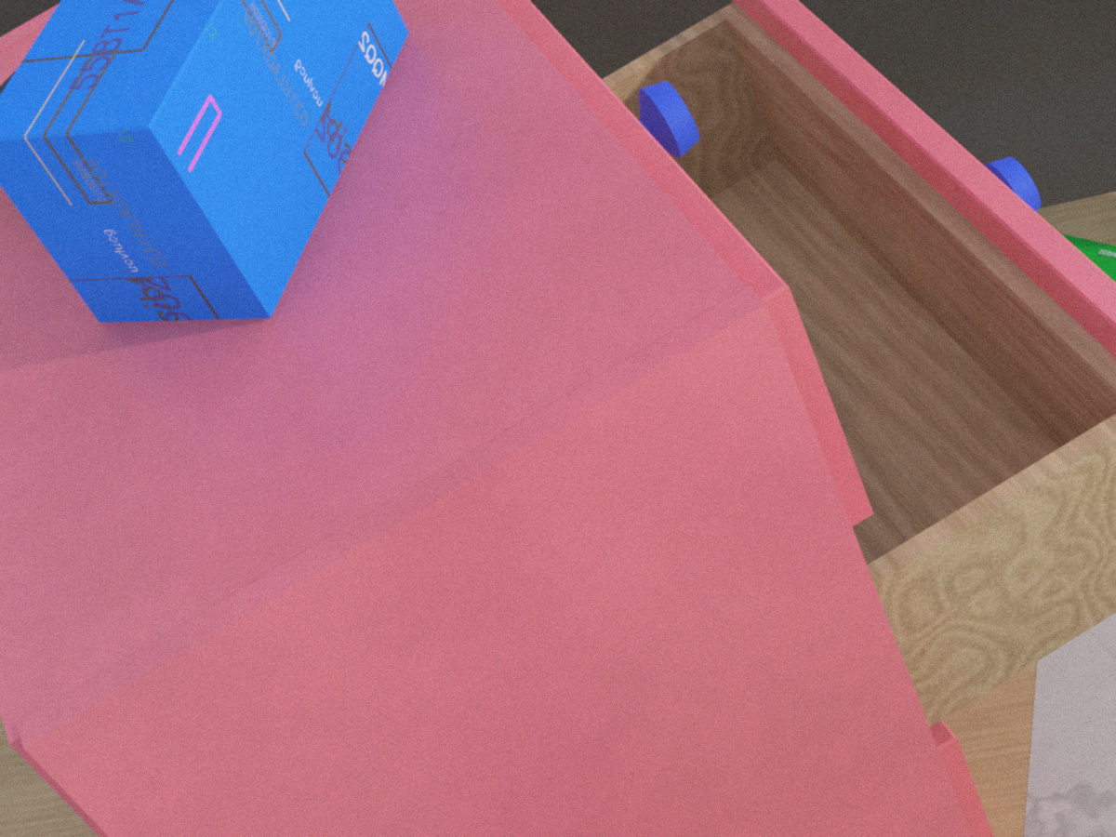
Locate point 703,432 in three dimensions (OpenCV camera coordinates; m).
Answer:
(0.040, 0.004, 0.571)

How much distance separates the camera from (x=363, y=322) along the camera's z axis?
1.986ft

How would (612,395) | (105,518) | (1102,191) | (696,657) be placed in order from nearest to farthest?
(612,395) → (105,518) → (696,657) → (1102,191)

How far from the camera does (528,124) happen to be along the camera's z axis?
64.1cm

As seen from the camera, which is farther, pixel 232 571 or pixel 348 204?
pixel 348 204

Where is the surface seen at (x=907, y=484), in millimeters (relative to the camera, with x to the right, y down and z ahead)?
(135, 25, 798)

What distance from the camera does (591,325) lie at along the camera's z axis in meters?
0.571

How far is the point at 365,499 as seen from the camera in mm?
556

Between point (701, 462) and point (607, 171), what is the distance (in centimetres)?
9.6

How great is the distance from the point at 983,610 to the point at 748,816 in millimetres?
106

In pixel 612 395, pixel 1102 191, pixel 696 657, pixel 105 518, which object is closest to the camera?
pixel 612 395

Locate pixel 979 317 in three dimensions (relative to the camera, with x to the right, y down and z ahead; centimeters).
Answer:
(16.1, -3.8, 78.6)

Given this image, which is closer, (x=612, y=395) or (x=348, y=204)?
(x=612, y=395)

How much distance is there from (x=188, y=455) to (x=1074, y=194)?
34.55 inches

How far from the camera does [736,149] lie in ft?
3.070

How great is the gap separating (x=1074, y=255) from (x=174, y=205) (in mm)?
308

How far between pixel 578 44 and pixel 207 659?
0.780 metres

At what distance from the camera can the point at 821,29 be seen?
0.832 metres

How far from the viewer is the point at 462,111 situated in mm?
657

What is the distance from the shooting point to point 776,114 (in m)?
0.904

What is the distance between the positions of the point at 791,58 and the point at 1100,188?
1.757ft

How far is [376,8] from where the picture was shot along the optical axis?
67.6 centimetres
